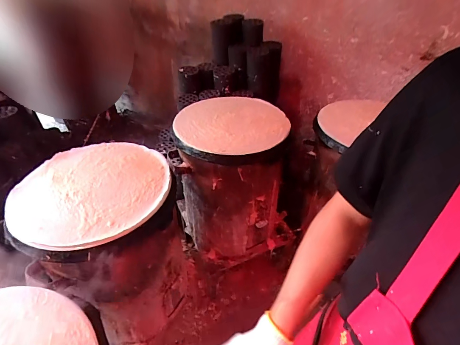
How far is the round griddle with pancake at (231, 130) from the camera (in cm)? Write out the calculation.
Edge pixels: (172, 127), (291, 127)
Actual size ≈ 40.0 cm
Size in pixels = 291 − 172 = 119 px
Focal length ≈ 300 px
Distance = focal length × actual size ÷ size in pixels = 300 × 40.0 ÷ 119 = 100.8 cm
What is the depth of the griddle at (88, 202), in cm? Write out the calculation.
Edge pixels: (4, 218), (171, 186)
Actual size ≈ 42.7 cm
Size in pixels = √((171 − 4)² + (218 − 186)²) = 170 px
Distance = focal length × actual size ÷ size in pixels = 300 × 42.7 ÷ 170 = 75.4 cm
